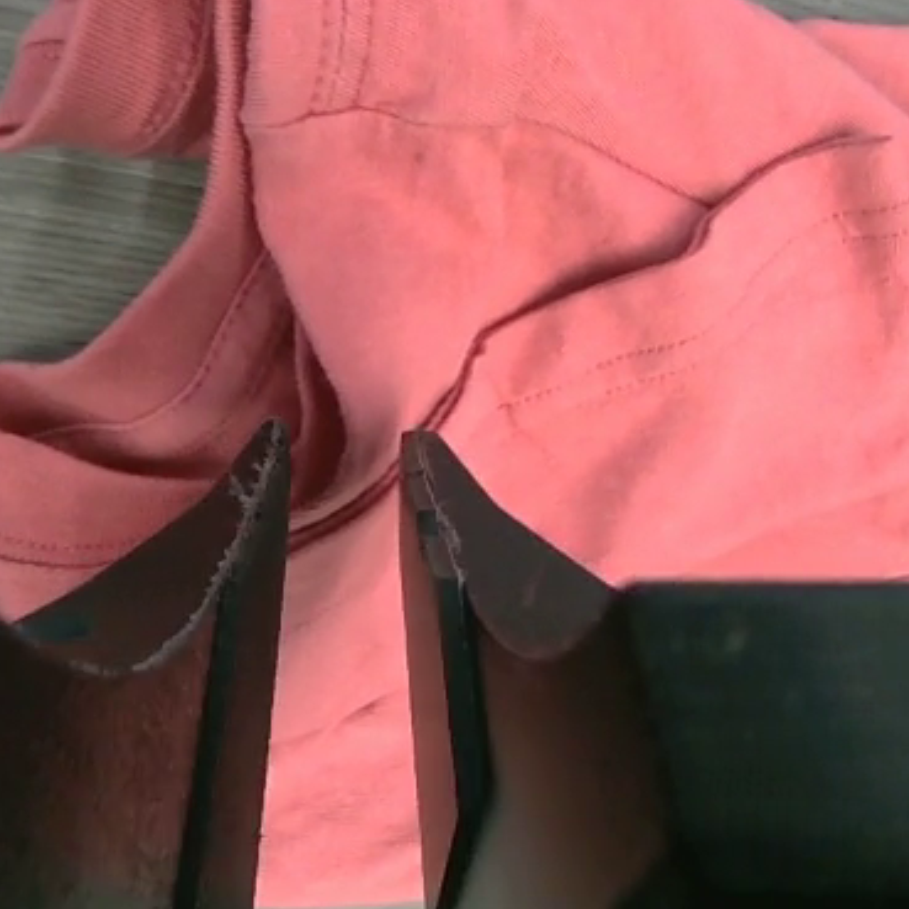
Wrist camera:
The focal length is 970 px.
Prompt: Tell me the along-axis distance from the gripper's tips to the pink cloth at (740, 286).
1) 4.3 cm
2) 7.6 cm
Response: 1)

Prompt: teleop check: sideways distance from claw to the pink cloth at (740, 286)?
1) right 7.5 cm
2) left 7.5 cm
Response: 1)

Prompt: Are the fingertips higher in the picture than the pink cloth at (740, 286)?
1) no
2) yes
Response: 1)

